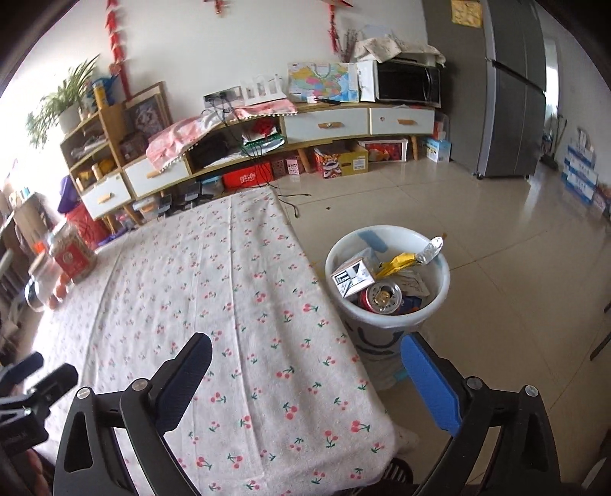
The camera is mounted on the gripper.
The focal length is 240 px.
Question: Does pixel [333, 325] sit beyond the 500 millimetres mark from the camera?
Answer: Nope.

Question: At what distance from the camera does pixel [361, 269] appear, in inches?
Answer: 11 inches.

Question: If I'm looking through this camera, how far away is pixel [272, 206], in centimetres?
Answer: 47 centimetres.

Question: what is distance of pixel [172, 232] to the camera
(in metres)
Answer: 0.45 metres.

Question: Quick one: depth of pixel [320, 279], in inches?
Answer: 13 inches.

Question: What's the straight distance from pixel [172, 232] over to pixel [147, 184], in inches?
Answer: 36 inches.

